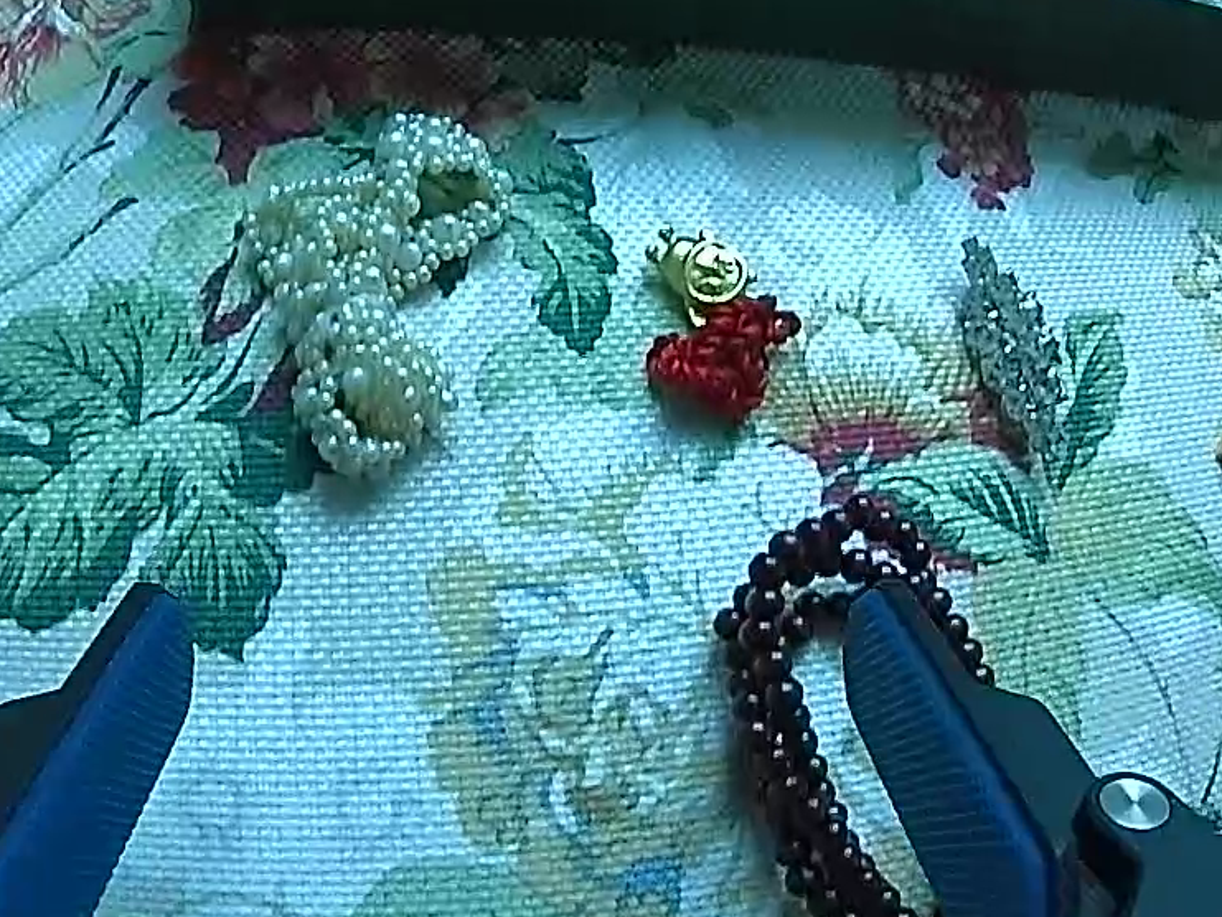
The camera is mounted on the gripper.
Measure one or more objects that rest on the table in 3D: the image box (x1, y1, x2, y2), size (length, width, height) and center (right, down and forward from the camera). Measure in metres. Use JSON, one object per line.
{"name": "white pearl necklace", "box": [242, 114, 511, 477], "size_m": [0.058, 0.047, 0.016], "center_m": [-0.033, -0.028, 0.162]}

